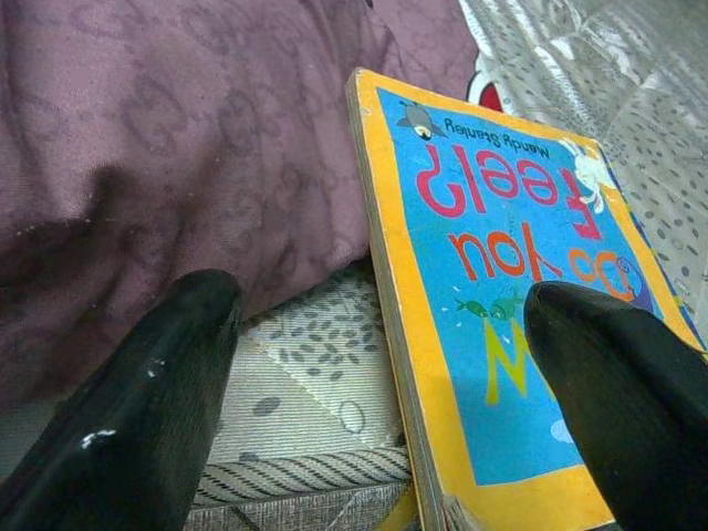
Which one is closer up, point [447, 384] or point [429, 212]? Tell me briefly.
For point [447, 384] versus point [429, 212], closer to the camera is point [447, 384].

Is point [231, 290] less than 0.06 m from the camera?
No

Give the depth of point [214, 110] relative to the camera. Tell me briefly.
From the lens, point [214, 110] is about 0.107 m away.

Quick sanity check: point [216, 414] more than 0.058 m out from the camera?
Yes

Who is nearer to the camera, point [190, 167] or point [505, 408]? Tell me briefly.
Checking point [190, 167] against point [505, 408], the one with less depth is point [190, 167].

